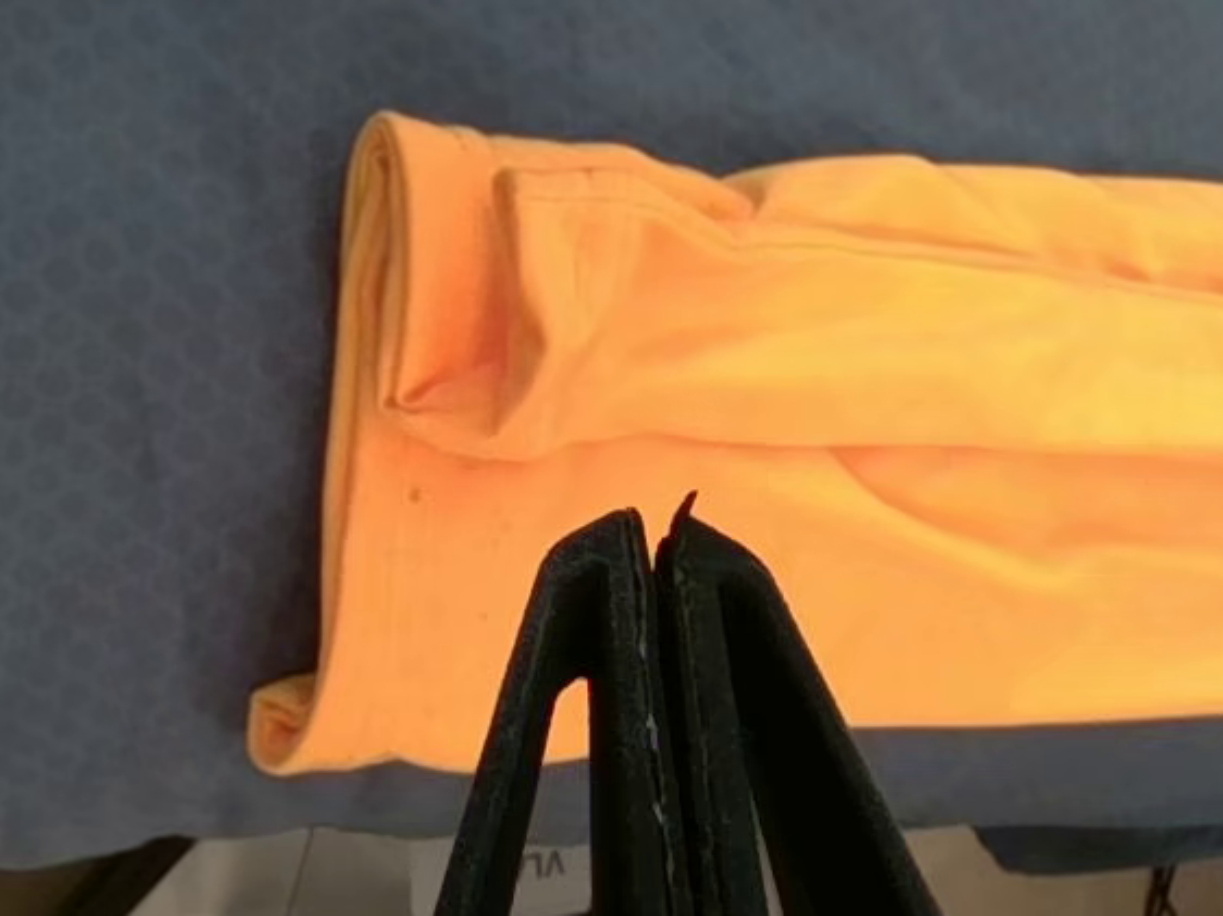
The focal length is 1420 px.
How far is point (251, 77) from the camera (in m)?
0.252
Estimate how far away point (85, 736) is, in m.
0.277
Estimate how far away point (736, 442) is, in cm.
29.2
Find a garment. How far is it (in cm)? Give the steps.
Position in the image: (1156, 447)
Opposite edges: (1022, 721), (1066, 175)
Span in pixels = √((1066 - 1022)² + (721 - 175)²) = 548 px
Real span ≈ 14.2 cm
Depth = focal length × real span / span in pixels = 1420 × 14.2 / 548 = 36.8 cm
